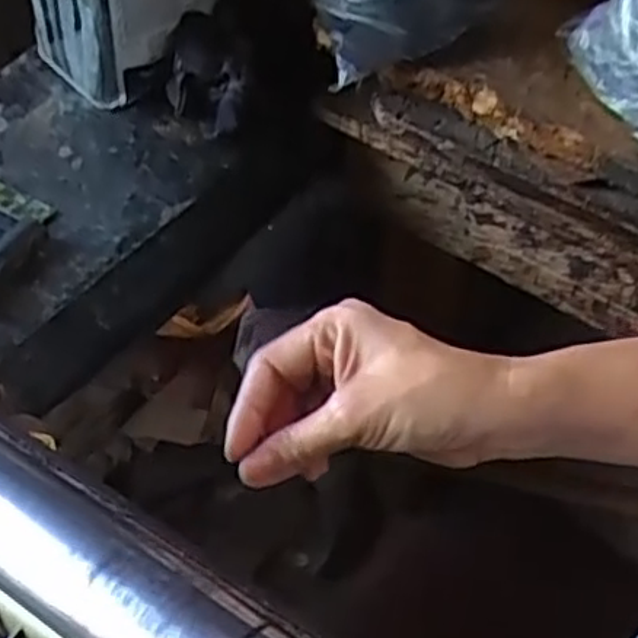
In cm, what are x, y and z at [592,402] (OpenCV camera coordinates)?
(11.5, 3.6, 36.0)

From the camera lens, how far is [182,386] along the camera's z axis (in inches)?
54.37

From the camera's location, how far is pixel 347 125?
84.6 centimetres

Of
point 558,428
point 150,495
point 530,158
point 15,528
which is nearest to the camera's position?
point 15,528

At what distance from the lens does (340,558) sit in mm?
1363

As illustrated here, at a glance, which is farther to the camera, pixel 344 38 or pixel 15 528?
pixel 344 38

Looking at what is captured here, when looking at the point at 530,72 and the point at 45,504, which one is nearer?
the point at 45,504

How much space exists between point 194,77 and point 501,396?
547mm

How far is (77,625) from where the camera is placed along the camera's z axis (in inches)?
10.38

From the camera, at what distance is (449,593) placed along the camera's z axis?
137.9 centimetres

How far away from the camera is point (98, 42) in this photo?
2.639ft

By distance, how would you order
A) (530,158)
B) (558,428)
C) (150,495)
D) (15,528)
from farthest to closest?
(150,495)
(530,158)
(558,428)
(15,528)

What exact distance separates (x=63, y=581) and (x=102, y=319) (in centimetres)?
50.9

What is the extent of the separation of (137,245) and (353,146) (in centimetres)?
23.7

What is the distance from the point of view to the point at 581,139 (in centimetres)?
74.5

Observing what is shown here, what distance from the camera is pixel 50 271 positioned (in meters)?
0.736

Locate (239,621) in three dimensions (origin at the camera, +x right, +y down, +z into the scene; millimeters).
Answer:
(-24, 91, 255)

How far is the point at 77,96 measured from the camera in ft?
2.833

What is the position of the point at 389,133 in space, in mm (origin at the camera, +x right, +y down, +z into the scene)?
(67, -169, 838)

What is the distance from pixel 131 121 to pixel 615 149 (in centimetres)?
44.0

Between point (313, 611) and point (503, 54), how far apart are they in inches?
36.84

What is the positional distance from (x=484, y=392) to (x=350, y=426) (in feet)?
0.186
